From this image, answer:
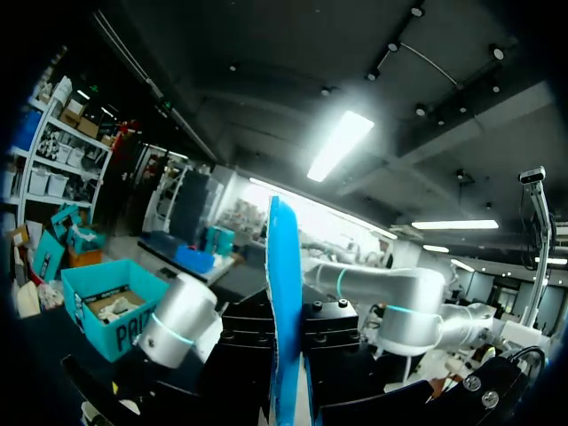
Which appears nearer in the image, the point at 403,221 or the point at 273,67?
the point at 273,67

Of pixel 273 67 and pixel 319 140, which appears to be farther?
pixel 319 140

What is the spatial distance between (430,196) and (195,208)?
4.101m

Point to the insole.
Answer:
[284,302]

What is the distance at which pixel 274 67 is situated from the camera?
1.938 meters

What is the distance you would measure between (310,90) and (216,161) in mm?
3730

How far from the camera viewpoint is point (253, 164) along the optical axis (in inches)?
203.99

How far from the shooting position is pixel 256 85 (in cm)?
241.1

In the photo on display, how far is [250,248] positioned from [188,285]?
81.29 inches

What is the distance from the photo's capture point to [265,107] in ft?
9.397

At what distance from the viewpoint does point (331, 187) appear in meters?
5.080

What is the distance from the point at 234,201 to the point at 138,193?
2724 millimetres

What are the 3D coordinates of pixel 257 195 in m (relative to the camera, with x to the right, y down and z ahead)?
(-0.887, -0.633, 5.227)

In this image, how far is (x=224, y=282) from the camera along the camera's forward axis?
4.521ft

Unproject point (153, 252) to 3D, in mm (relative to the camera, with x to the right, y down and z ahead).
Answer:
(-1197, 304, 1327)

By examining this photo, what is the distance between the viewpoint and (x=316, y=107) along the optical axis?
247.9 cm

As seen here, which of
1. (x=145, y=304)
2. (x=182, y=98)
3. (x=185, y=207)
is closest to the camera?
(x=145, y=304)

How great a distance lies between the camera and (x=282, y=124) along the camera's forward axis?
10.715ft
